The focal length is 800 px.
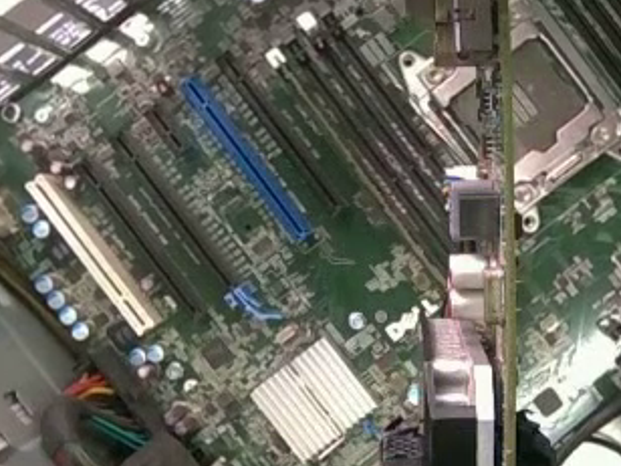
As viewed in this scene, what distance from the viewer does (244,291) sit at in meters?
0.374

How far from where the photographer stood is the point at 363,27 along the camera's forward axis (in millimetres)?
371

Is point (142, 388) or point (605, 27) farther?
point (142, 388)

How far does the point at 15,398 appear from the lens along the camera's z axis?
0.339 m

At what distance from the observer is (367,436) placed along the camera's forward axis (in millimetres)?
375

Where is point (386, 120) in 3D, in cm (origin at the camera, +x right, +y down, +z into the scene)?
(3.6, -5.3, 37.1)

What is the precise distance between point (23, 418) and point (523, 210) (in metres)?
0.230

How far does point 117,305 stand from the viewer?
0.376 metres

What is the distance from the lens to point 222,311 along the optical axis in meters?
0.383

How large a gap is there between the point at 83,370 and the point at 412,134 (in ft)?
0.590

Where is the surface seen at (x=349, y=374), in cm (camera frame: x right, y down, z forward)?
(1.9, 6.5, 36.8)

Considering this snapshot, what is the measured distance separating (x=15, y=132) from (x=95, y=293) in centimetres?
8.5

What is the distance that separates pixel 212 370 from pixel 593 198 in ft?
0.646

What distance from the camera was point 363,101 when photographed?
1.208 feet

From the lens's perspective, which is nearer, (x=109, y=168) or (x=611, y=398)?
(x=611, y=398)

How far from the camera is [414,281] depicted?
0.372 m

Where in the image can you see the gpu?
[480, 309]
